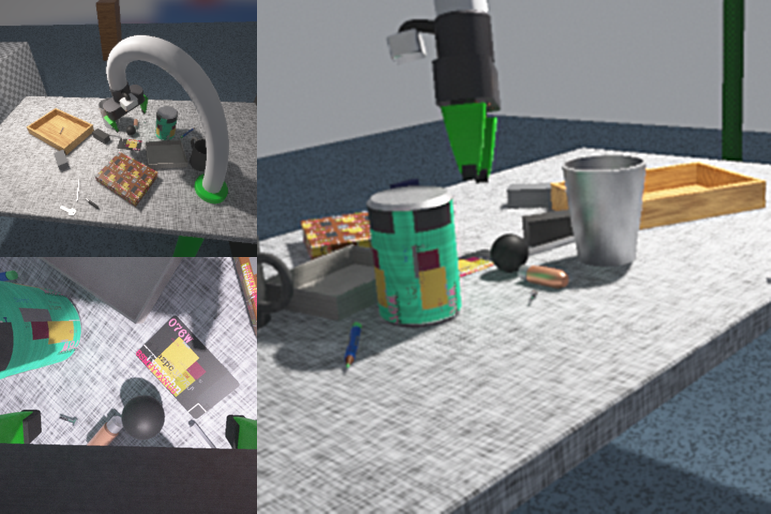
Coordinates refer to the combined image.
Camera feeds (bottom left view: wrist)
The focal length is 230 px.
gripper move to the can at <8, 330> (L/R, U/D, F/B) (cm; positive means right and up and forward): (-8.0, 5.3, 2.1)
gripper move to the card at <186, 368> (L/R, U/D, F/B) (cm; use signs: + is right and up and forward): (4.2, 1.7, 8.3)
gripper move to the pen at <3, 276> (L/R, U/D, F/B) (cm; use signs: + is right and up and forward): (-14.0, 10.5, 11.8)
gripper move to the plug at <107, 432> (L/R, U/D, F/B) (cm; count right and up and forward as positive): (-3.4, -4.8, 8.6)
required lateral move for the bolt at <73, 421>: left
